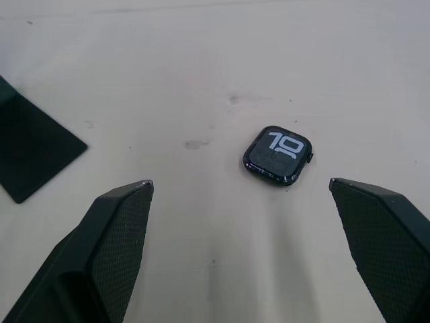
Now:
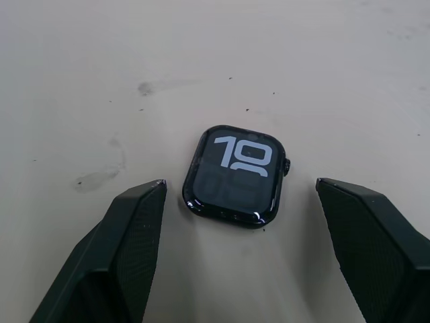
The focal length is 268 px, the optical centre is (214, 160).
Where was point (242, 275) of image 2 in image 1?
[261, 205]
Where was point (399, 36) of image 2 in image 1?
out of view
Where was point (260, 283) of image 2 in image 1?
[270, 212]
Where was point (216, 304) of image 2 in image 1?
[241, 216]
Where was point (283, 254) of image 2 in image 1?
[290, 200]
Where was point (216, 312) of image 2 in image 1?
[240, 220]
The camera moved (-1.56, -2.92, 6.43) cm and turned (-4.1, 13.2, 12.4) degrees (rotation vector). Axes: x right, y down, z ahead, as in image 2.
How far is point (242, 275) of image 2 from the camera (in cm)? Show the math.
Match in image 1: (261, 205)
Lens distortion: small
With the camera's turn undone = (261, 205) rotated by (4.1, -13.2, -12.4) degrees = (205, 181)
Shift in y = 181 - 275 = -94 px
Pixels from centre = 181 - 160 = 21 px
Depth = (focal length * move down - pixels from centre * move ahead) / shift = (268 * (-2.92) - 21 * 6.43) / (-94) = (-782.56 - 135.03) / (-94) = -917.59 / (-94) = 9.8 cm
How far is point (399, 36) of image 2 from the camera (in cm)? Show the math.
Match in image 1: out of view, so can't triangulate
Depth by eye: about 18.0 cm
